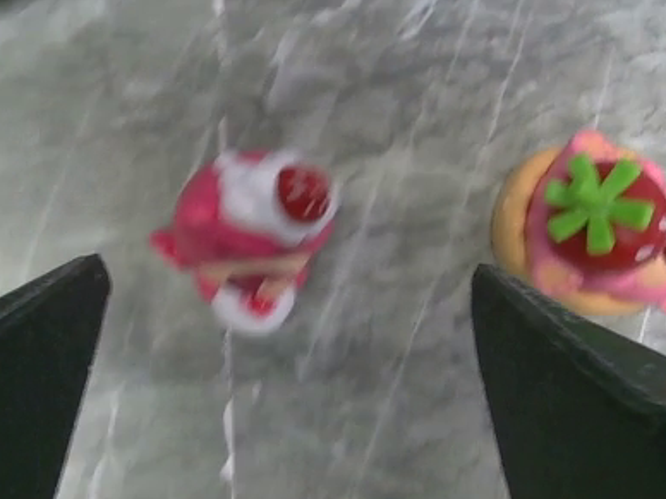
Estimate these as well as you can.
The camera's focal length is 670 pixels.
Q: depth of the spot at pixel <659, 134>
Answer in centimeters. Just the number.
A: 23.0
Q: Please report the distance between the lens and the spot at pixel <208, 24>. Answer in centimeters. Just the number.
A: 19.6
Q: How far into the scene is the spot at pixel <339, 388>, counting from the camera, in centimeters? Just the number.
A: 21.0
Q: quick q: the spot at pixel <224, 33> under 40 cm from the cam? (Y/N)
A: Y.
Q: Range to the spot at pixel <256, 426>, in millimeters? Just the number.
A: 205
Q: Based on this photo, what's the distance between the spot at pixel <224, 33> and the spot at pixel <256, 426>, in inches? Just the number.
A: 4.7
